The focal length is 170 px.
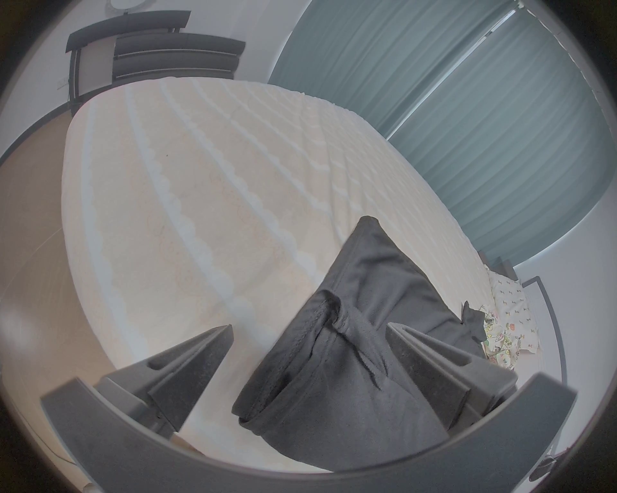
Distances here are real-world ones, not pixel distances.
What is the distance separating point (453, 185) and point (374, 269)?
1566mm

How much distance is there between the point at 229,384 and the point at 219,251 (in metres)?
0.102

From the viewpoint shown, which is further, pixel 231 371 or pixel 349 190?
pixel 349 190

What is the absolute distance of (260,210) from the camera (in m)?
0.171

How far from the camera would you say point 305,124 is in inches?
14.34

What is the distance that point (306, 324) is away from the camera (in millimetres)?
129

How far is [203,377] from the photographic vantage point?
0.058 metres

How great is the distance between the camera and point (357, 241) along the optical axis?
205 mm

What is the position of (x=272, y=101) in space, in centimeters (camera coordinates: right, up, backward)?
(-9.9, 40.9, -37.1)

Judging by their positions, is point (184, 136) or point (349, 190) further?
point (349, 190)

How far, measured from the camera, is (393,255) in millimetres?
239

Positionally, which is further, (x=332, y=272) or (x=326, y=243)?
(x=326, y=243)

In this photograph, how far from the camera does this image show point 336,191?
0.853 feet

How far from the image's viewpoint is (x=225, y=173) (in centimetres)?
17.2

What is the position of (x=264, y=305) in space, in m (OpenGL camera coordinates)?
(-0.035, -0.048, -0.127)

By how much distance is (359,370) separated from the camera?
0.416 feet

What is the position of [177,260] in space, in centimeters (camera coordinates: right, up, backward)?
(-10.1, -1.1, -10.8)

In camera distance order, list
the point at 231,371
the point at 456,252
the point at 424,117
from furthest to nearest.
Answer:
the point at 424,117, the point at 456,252, the point at 231,371

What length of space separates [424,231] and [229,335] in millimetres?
494

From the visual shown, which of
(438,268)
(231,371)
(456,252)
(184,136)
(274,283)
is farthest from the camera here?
(456,252)

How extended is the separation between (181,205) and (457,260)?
0.776m

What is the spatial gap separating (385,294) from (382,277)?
2.4cm

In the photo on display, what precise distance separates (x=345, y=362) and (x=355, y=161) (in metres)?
0.414
